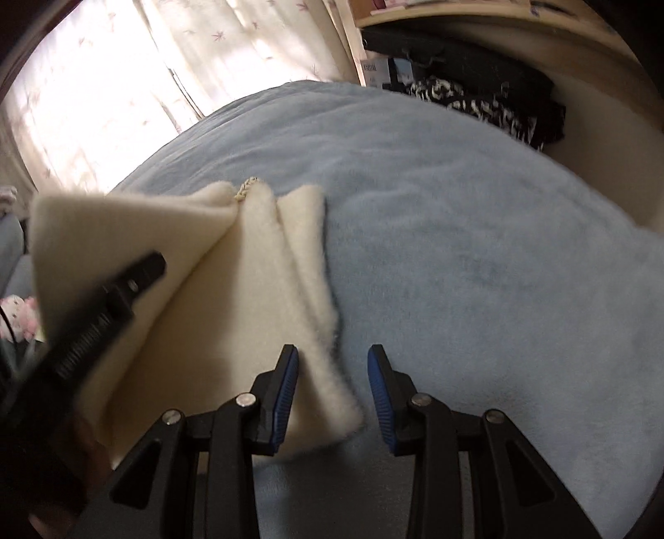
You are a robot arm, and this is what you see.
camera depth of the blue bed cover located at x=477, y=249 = 16cm.
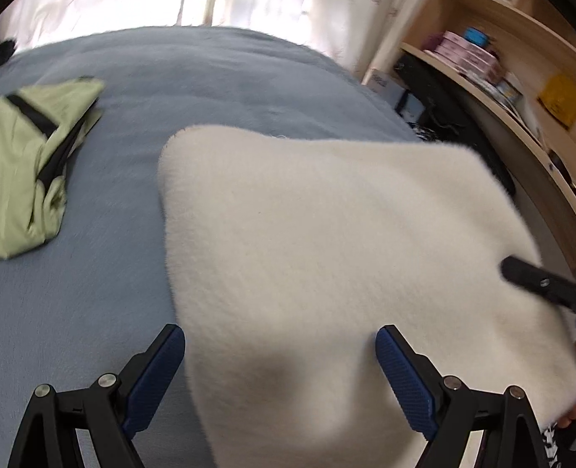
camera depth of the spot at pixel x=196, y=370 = 11cm.
